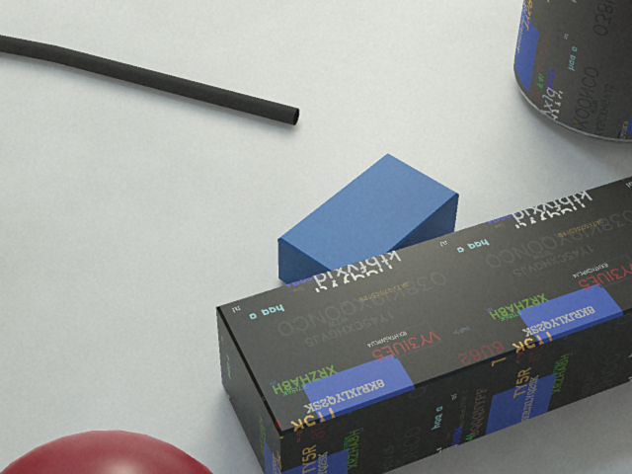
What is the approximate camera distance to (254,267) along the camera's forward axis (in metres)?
0.369

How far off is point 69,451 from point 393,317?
9.8cm

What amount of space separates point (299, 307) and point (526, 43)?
0.154 metres

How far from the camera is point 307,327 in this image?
306 mm

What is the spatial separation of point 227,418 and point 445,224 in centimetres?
9.5

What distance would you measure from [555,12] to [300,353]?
0.159 m

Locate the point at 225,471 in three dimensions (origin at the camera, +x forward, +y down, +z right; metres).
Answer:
(0.316, 0.063, -0.024)

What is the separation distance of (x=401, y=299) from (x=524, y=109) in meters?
0.138

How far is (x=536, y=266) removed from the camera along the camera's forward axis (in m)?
0.322

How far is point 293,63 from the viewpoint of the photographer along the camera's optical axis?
44.2 cm

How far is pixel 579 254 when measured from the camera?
325 mm

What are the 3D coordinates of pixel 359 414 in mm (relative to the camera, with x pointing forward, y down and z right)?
(291, 44, 11)

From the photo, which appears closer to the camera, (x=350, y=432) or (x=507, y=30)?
(x=350, y=432)

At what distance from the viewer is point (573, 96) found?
401mm

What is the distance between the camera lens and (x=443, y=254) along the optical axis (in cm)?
32.5

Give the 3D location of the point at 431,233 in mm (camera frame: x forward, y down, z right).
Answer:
(365, -1, 36)

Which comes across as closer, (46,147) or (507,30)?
(46,147)

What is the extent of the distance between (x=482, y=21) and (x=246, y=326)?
20.7 cm

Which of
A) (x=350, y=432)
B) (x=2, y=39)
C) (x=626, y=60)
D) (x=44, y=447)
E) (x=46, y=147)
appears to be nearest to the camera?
(x=44, y=447)

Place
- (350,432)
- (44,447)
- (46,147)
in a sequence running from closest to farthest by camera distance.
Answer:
1. (44,447)
2. (350,432)
3. (46,147)

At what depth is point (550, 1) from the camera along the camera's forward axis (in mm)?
388

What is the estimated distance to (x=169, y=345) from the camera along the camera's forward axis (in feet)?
1.138
